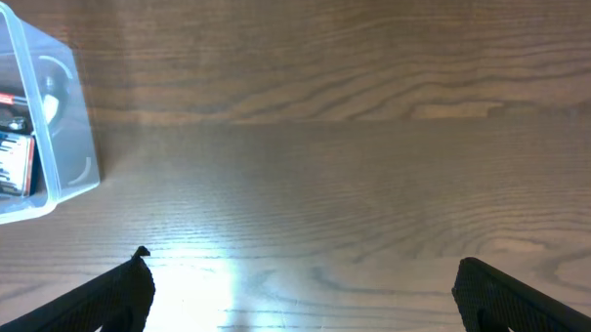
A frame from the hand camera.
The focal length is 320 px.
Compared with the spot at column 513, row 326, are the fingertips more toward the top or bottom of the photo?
top
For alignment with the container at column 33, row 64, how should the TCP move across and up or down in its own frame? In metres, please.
left: 0.230 m; up: 0.040 m
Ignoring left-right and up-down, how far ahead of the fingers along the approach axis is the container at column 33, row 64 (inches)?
8.2 in
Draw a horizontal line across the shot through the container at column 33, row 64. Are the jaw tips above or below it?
below
